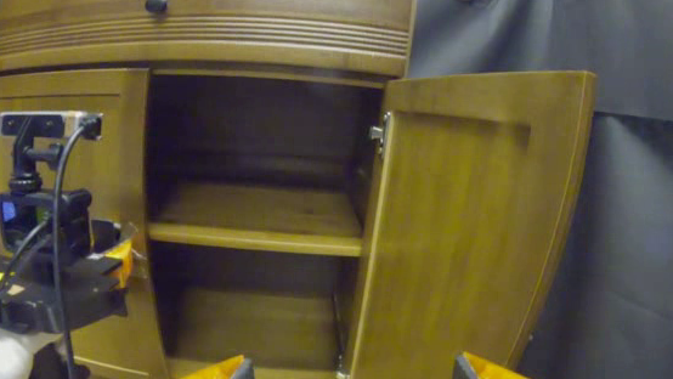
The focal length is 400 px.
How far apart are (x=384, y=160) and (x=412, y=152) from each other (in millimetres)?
46

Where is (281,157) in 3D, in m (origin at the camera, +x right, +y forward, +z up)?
(-0.094, 0.650, 0.062)

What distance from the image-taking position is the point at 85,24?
0.30 metres

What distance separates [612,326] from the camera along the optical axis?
715mm

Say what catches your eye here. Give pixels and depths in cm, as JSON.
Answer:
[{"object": "cabinet", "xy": [207, 15], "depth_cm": 31.3}]

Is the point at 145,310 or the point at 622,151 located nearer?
the point at 145,310

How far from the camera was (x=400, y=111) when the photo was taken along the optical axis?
11.79 inches

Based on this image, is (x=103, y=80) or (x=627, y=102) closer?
(x=103, y=80)

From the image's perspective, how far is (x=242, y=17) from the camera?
31.5cm

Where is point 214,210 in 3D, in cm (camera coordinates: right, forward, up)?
(-14.8, 45.4, -2.8)

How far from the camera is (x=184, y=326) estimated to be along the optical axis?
0.53 m

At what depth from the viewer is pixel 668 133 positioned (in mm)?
630

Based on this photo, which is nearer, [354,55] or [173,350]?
[354,55]

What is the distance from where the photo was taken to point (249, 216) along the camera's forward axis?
0.44m

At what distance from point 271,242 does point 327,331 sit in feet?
0.90

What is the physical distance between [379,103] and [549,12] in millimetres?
1168

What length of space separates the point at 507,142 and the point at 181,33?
0.992ft

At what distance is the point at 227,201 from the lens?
50.1 centimetres
